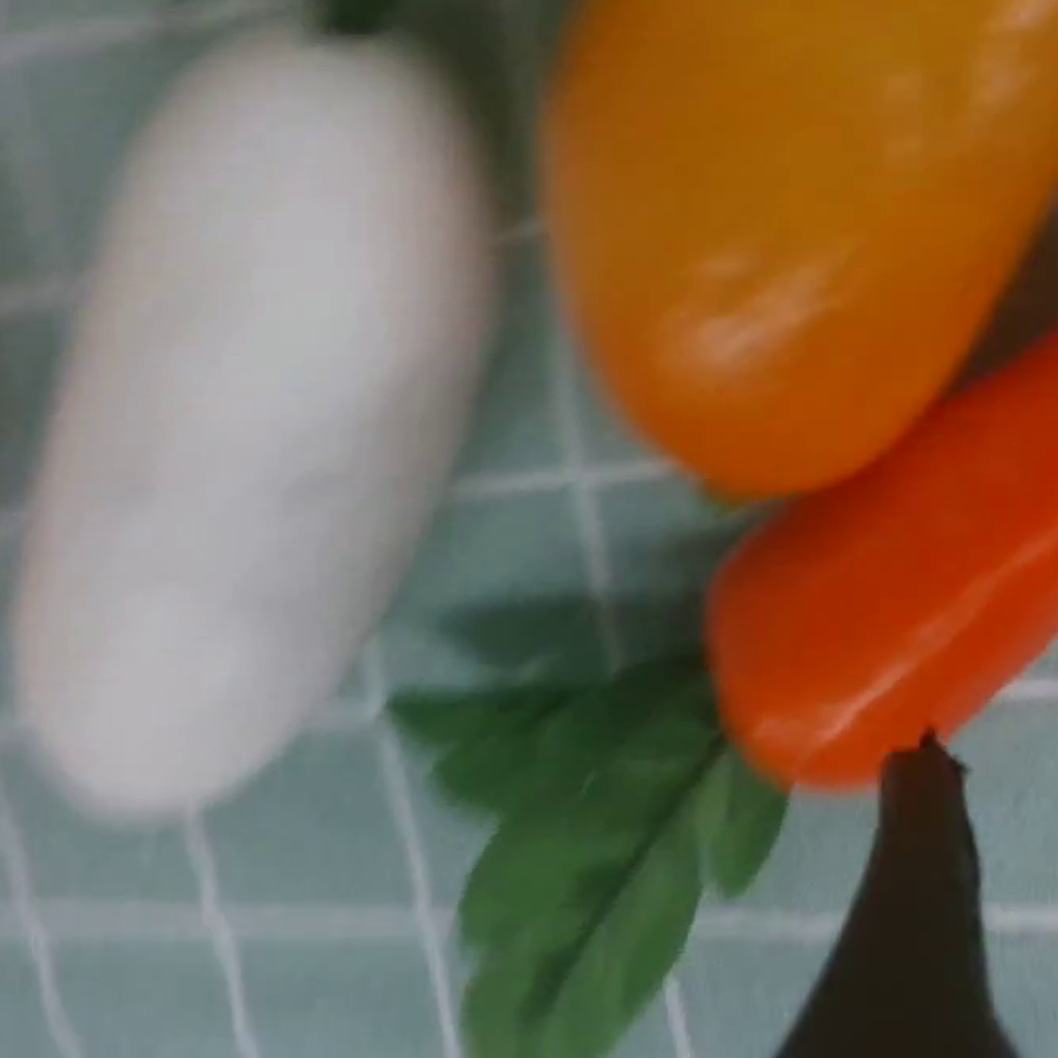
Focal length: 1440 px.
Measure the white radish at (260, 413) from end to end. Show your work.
Physical span ≈ 12.8 cm
Edge pixels: (150, 817), (363, 39)
Span in pixels = sqrt((363 - 150)^2 + (817 - 39)^2) = 807 px
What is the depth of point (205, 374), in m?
0.206
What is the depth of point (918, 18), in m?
0.163
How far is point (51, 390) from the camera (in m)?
0.283
